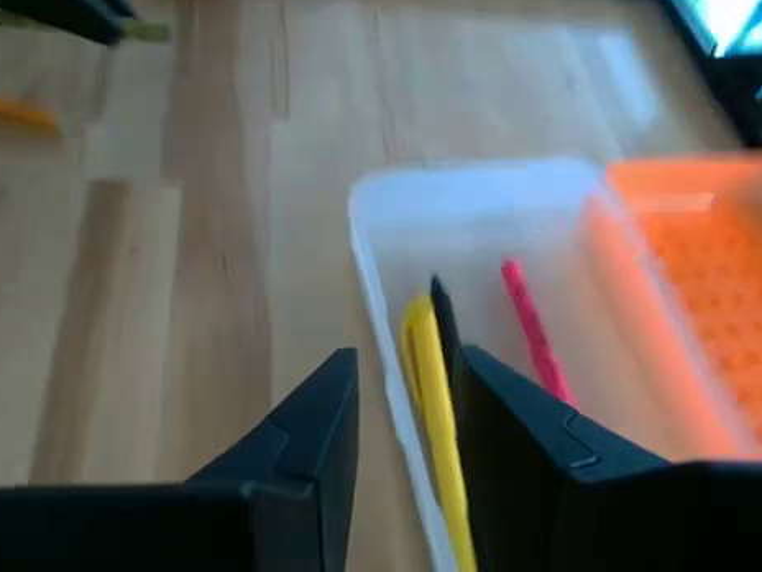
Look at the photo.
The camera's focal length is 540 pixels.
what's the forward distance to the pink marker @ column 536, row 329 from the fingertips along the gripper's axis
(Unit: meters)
0.122 m.
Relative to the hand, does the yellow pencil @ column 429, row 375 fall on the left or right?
Right.
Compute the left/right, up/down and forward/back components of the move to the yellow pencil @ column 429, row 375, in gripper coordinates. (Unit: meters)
Right: 0.022 m, down: 0.060 m, forward: 0.096 m.
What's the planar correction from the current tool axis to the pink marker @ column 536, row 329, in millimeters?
Right: 74 mm, down: 51 mm.
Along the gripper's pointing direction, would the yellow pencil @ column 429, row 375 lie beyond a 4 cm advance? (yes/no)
Yes.
